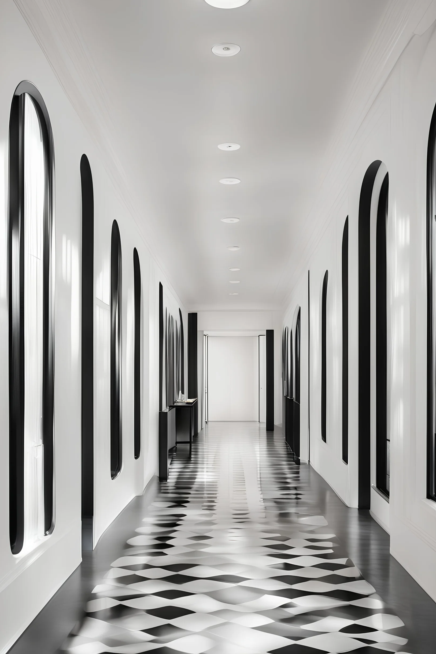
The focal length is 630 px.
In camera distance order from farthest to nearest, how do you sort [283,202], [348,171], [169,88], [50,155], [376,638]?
1. [283,202]
2. [348,171]
3. [169,88]
4. [50,155]
5. [376,638]

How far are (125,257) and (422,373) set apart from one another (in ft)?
13.3

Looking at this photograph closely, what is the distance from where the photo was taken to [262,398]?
69.0ft

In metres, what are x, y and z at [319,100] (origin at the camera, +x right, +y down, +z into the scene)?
(0.82, -1.83, 5.13)

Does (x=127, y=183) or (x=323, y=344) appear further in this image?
(x=323, y=344)

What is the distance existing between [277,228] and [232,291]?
6.88 meters

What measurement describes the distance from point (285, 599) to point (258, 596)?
171 millimetres

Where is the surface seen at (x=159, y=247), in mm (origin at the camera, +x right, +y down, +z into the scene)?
(-982, -1325, 10575)

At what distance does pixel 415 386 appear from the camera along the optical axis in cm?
418

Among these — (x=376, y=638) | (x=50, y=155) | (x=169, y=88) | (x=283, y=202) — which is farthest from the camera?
(x=283, y=202)

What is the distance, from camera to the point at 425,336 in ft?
13.0

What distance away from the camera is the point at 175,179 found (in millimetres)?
7118

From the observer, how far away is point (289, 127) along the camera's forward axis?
18.7ft

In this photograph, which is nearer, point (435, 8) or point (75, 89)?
point (435, 8)

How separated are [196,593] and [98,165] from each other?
11.9 ft

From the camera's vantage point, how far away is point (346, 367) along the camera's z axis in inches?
286

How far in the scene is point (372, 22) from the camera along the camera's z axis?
401 centimetres

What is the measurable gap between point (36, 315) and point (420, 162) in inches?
103

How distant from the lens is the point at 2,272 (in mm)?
3028

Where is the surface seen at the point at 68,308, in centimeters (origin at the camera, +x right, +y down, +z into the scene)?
(-105, -13, 442)

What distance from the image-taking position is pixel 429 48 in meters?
3.83

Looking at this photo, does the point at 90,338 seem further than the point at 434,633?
Yes

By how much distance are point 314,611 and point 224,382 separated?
18624 millimetres
